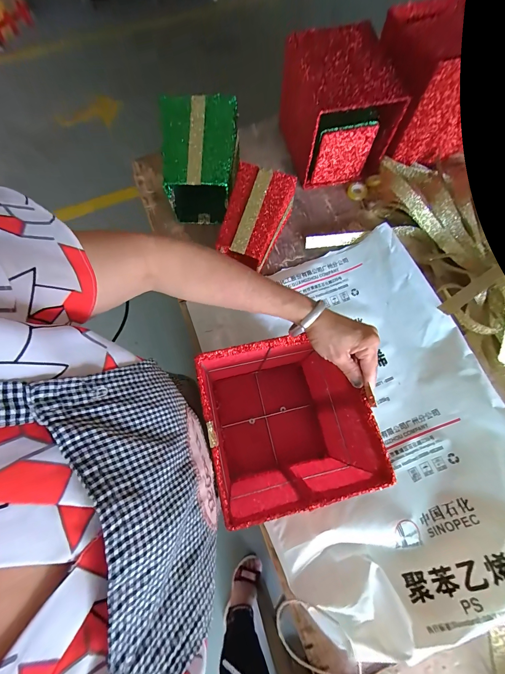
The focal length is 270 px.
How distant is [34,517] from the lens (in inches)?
5.51

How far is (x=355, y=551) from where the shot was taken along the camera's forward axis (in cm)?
50.2

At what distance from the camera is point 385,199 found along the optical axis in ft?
2.40

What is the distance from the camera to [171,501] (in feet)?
0.64

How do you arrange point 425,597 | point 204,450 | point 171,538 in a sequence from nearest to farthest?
1. point 171,538
2. point 204,450
3. point 425,597

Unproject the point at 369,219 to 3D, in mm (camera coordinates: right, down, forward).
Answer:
(315, -318, 747)

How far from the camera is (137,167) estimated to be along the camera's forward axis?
77.7 centimetres

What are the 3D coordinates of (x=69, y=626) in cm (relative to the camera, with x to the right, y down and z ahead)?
(-9.3, 14.7, 13.7)

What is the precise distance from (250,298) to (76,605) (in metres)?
0.27

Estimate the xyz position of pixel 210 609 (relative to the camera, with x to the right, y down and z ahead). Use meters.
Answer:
(-0.033, 0.210, 0.210)

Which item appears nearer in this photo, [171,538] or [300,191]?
[171,538]

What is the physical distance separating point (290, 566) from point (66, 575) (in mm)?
472

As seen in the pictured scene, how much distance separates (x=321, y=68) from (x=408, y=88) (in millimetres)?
196

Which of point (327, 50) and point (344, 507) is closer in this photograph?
point (344, 507)

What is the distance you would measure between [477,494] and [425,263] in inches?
19.36

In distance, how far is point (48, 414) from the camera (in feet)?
0.52

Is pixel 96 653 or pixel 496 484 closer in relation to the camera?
pixel 96 653

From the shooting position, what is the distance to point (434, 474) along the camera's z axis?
543 mm

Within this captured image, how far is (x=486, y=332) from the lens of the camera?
0.59 m

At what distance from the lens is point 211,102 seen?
58.8 centimetres

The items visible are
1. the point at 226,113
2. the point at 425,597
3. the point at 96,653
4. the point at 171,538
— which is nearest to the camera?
the point at 96,653

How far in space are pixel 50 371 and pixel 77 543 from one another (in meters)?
0.10

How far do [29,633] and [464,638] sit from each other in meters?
0.62
